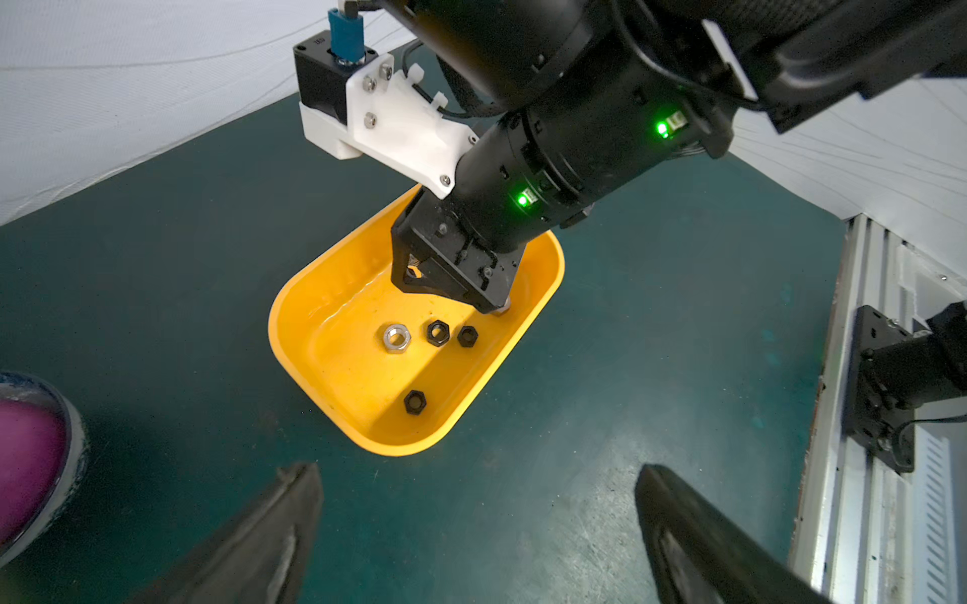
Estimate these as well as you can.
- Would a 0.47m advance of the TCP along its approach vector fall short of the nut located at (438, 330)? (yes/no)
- No
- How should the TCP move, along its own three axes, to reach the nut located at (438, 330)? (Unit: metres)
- 0.039m to the left / 0.093m down / 0.217m forward
